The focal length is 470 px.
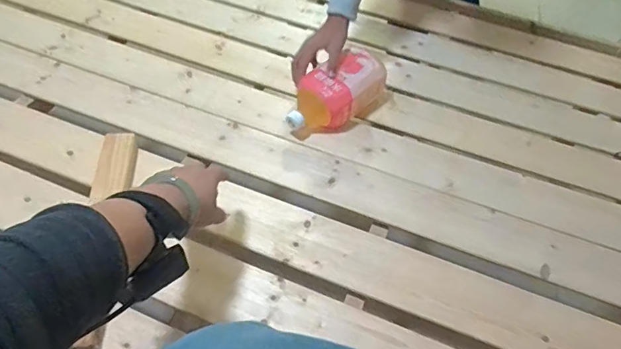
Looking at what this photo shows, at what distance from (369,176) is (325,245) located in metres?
0.154

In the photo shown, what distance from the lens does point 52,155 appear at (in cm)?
73.6

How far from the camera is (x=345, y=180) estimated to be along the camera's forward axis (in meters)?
0.752

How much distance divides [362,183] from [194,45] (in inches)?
17.90

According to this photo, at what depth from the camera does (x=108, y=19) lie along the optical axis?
970 mm

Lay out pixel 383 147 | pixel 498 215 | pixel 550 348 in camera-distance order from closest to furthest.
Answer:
1. pixel 550 348
2. pixel 498 215
3. pixel 383 147

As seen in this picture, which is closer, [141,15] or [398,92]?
[398,92]

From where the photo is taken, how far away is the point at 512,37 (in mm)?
1049

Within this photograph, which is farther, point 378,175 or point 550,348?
point 378,175

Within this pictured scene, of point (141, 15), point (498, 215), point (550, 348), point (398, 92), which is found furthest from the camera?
point (141, 15)

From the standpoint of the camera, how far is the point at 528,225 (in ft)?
2.355

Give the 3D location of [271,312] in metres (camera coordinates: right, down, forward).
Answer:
(-0.051, 0.178, 0.606)

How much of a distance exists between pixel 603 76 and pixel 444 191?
1.677 feet

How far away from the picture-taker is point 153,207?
1.388 feet

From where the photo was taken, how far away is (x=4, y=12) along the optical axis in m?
0.918

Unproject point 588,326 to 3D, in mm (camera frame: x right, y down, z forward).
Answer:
(367, 200, 618)

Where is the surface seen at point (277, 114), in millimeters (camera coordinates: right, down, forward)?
(-58, -107, 837)

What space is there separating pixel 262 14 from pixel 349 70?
346 mm

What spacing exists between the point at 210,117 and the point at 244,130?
66 millimetres

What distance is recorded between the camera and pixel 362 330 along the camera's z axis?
0.602 m

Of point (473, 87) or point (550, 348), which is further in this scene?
point (473, 87)

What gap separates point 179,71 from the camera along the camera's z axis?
0.890m

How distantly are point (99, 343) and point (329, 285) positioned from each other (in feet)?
0.949
